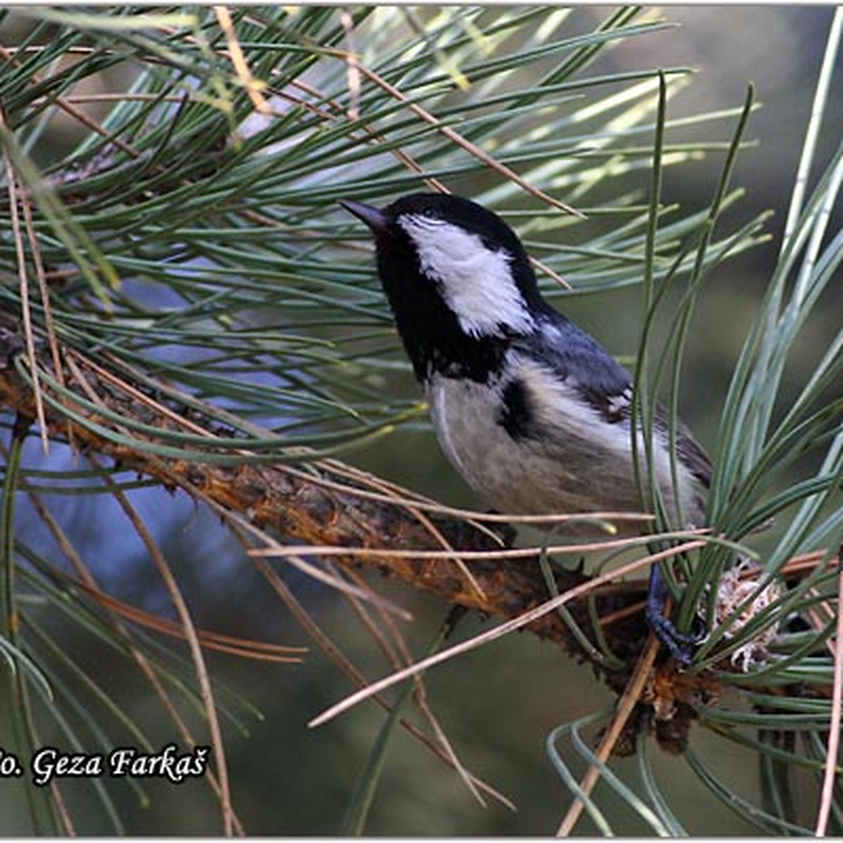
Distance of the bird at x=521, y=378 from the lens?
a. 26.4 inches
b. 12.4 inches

b

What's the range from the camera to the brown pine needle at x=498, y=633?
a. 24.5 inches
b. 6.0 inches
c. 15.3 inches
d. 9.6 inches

d

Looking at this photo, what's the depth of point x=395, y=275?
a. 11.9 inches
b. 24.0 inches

a

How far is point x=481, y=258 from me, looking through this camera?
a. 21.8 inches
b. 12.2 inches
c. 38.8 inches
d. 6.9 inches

b

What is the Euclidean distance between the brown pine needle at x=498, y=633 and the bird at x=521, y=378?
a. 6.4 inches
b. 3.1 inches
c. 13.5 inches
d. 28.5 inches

b

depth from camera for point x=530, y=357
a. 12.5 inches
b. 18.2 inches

a

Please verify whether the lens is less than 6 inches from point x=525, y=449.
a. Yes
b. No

b

